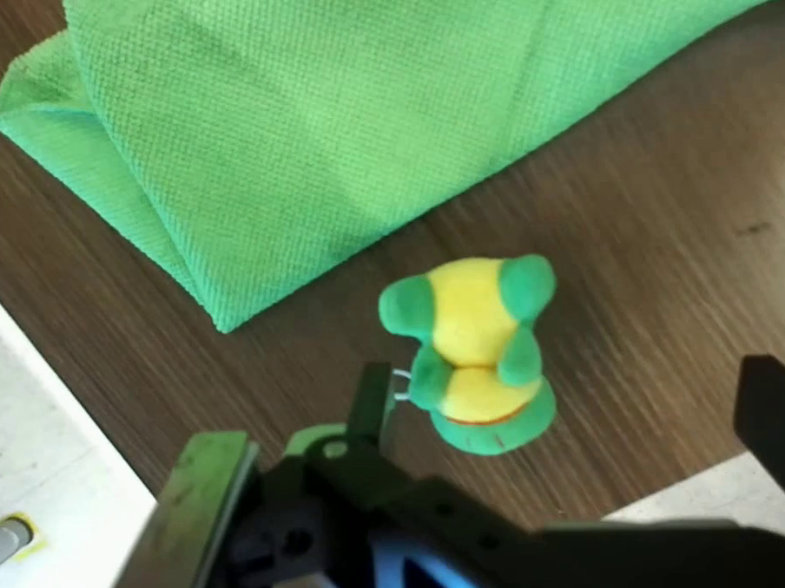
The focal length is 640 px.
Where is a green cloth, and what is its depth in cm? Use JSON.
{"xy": [258, 127], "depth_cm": 20.0}
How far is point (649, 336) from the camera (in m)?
0.22
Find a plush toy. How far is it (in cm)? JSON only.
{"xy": [466, 306], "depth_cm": 17.2}
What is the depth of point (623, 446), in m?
0.23
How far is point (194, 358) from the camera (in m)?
0.25
